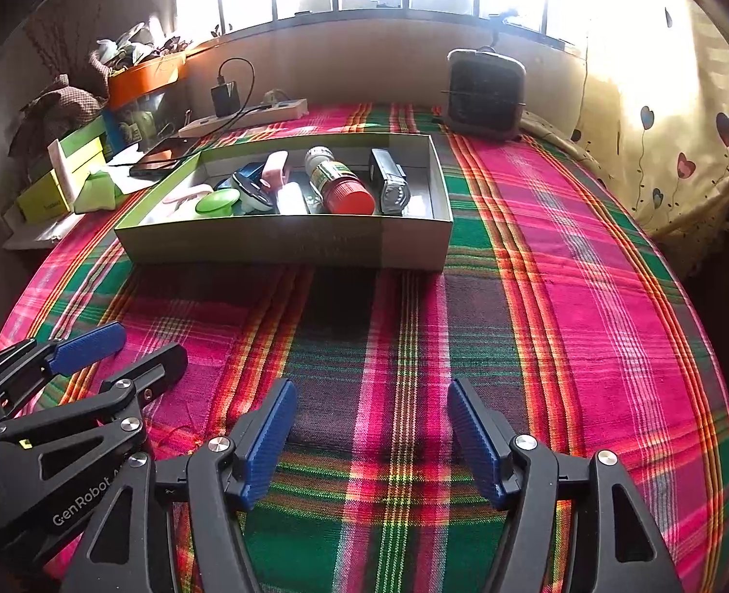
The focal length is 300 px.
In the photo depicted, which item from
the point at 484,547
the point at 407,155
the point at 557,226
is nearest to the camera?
the point at 484,547

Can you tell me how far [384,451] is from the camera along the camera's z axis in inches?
4.14

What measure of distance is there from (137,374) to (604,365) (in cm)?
23.0

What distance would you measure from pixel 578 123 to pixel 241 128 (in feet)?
2.114

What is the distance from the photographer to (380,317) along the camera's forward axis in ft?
0.494

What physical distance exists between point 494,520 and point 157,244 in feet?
0.821

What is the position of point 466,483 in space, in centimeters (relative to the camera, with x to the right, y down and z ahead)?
(3.9, 7.2, 9.4)

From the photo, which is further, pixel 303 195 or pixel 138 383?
pixel 303 195

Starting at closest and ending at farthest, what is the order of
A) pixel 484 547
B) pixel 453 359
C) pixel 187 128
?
pixel 484 547, pixel 453 359, pixel 187 128

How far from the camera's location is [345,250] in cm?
16.6

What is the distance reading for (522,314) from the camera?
0.148m

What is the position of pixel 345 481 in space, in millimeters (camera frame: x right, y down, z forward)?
(-7, 70, 97)

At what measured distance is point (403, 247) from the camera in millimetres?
160

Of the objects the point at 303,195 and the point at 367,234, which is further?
the point at 303,195

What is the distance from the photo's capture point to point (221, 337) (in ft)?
0.472

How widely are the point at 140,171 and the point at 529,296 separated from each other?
459 mm

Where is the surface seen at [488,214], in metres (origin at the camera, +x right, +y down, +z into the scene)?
(0.098, -0.066, 0.215)

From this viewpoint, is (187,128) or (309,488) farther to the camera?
(187,128)

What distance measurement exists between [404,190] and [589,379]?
0.166 metres

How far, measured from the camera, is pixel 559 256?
18.1 cm

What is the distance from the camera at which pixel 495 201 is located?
0.230 metres

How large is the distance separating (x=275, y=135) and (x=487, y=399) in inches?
16.40

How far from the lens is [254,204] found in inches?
8.00
